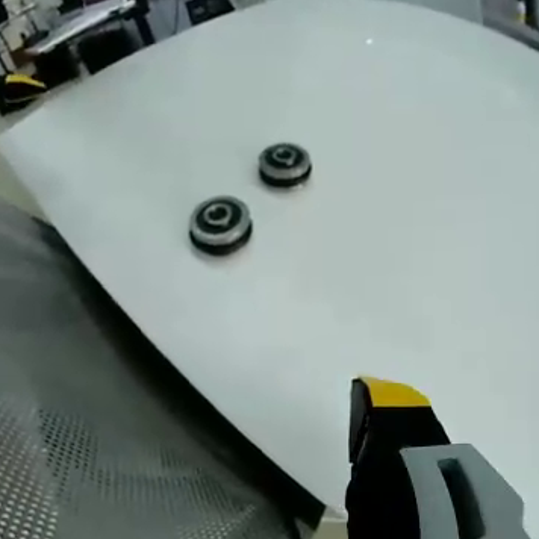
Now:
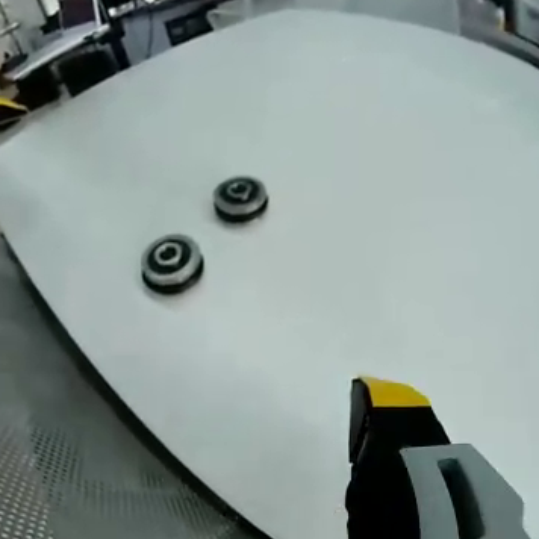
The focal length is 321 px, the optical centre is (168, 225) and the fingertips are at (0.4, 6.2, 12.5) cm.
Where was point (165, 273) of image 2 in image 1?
[215, 233]
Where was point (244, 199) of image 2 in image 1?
[289, 164]
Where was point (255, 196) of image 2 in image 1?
[299, 162]
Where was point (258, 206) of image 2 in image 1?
[302, 172]
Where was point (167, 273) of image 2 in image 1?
[217, 233]
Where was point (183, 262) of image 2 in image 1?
[233, 223]
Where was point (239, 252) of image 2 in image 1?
[284, 218]
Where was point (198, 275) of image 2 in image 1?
[247, 238]
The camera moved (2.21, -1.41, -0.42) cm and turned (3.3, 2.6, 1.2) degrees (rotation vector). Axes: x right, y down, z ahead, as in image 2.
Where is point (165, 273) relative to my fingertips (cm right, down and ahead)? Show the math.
Match in image 1: (215, 233)
Lens distortion: small
Without the rotation = (215, 233) rotated by (-3.3, -2.6, -1.2) degrees = (201, 251)
Parallax in x = 201 − 165 = 36 px
Pixels from centre = 201 − 168 = 33 px
Depth = (focal length × move right − pixels from centre × move ahead) / parallax = (321 × 2.21 − 33 × (-0.42)) / 36 = (709.41 − (-13.86)) / 36 = 723.27 / 36 = 20.1 cm
Right of the camera = (x − centre x) × depth / focal length = (165 − 168) × 20.1 / 321 = -0.2 cm
Down from the camera = (y − centre y) × depth / focal length = (273 − 225) × 20.1 / 321 = 3.0 cm
From the fingertips = (right, down, depth) − fingertips = (-0.2, 3.0, 20.1) − (0.4, 6.2, 12.5) = (-0.6, -3.2, 7.6) cm
Between the fingers? no
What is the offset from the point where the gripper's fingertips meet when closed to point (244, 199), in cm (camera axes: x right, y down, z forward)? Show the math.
Match in image 1: (289, 164)
Lens distortion: too large to triangulate
Depth by eye ≈ 23.6 cm
Right of the camera = (x − centre x) × depth / focal length = (244 − 168) × 23.6 / 321 = 5.6 cm
Down from the camera = (y − centre y) × depth / focal length = (199 − 225) × 23.6 / 321 = -1.9 cm
From the fingertips = (right, down, depth) − fingertips = (5.6, -1.9, 23.6) − (0.4, 6.2, 12.5) = (5.2, -8.1, 11.1) cm
Between the fingers? no
